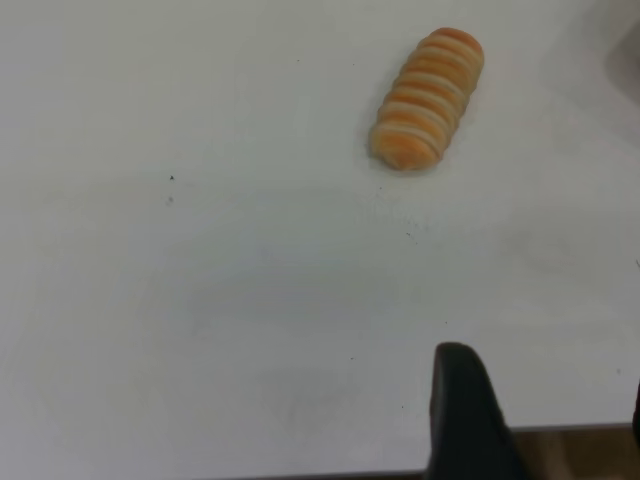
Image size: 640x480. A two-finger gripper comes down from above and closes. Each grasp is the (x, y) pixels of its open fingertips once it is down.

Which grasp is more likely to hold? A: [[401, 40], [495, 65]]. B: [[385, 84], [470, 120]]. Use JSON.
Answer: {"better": "B", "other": "off_balance"}

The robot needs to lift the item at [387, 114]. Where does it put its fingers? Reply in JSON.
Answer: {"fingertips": [[380, 86], [473, 122]]}

